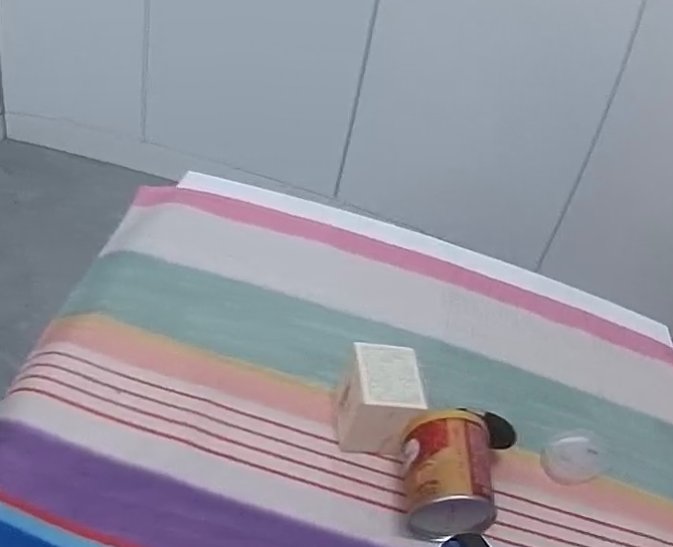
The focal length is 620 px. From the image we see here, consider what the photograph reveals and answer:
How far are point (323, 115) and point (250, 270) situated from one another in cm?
81.7

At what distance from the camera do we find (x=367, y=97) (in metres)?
1.212

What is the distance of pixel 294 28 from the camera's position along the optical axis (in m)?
1.163

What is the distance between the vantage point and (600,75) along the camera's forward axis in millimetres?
1054

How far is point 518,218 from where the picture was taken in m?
1.271

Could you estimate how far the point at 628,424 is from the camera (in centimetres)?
48.3

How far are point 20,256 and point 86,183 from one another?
30.3cm

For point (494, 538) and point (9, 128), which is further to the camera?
point (9, 128)

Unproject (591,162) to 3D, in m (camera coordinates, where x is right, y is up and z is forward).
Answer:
(0.517, 0.231, 1.155)

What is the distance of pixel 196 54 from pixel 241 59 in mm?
102

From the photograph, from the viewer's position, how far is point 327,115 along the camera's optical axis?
1256 millimetres

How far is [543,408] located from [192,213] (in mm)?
350

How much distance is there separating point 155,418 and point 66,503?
8.3cm

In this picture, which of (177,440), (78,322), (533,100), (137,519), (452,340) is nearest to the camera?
(137,519)

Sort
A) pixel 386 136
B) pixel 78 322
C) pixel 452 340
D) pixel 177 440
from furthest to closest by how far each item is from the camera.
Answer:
1. pixel 386 136
2. pixel 452 340
3. pixel 78 322
4. pixel 177 440

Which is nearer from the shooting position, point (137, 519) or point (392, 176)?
point (137, 519)

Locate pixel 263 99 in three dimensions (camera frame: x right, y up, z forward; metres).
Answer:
(-0.141, 0.370, 1.268)

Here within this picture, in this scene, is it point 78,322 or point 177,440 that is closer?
point 177,440

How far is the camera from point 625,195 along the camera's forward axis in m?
1.168

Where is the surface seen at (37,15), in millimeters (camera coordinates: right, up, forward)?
(-658, 639, 1250)

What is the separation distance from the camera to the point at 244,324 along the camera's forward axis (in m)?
0.460

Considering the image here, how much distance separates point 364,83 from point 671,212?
26.74 inches

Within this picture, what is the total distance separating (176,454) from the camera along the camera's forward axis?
0.357 meters
